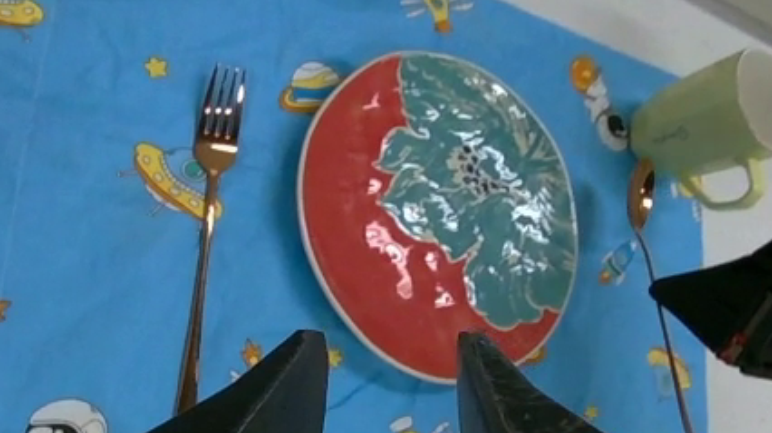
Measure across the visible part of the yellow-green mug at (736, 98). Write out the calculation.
Actual span ≈ 11.5 cm
Edge pixels: (678, 182), (769, 53)
Span in the image = √((769 - 678)² + (182 - 53)²) = 158 px
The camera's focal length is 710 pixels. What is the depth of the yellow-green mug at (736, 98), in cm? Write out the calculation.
Distance from the camera = focal length · actual span / span in the image = 710 · 11.5 / 158 = 51.7 cm
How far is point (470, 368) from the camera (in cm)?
12.0
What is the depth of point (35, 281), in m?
0.344
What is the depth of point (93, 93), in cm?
37.1
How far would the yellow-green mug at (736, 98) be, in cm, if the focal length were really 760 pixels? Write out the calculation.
Distance from the camera = focal length · actual span / span in the image = 760 · 11.5 / 158 = 55.3 cm
